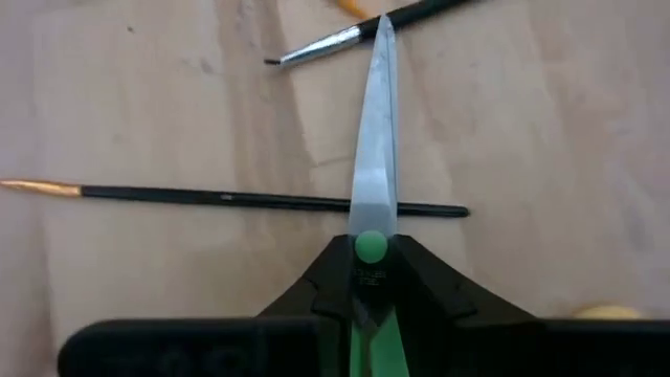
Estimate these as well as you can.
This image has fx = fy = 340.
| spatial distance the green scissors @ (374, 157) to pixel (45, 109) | 11.8 cm |
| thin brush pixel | (262, 199) |
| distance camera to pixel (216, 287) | 11.1 cm |
